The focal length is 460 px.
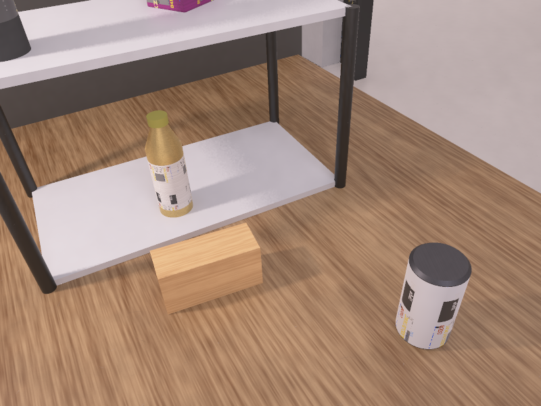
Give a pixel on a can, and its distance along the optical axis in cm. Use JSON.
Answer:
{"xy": [431, 294], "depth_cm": 49.2}

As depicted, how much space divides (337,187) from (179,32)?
1.254 feet

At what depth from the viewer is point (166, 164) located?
685 mm

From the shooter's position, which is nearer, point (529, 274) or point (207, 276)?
point (207, 276)

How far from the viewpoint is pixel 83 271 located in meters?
0.667

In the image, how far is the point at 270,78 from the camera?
92.2cm

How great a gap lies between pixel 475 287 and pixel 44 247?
2.081 ft

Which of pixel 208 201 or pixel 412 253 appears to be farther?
pixel 208 201

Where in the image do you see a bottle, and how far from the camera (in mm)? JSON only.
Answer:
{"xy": [168, 166], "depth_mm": 688}

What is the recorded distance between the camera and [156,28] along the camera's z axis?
23.18 inches

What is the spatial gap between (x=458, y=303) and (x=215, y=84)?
85.9 centimetres

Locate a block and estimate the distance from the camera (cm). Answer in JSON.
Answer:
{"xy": [207, 266], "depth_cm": 58.8}

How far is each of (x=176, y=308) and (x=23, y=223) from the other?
22.0cm

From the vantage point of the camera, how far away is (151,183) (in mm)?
828

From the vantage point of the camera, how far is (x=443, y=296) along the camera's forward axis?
0.490 meters

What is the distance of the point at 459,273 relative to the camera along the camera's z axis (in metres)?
0.487

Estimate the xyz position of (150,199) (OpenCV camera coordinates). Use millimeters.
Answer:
(-207, -6, 790)

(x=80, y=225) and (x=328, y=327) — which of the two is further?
(x=80, y=225)

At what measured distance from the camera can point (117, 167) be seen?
2.859 feet

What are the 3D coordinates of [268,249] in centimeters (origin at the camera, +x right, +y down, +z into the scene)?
(-0.3, 7.1, 70.0)
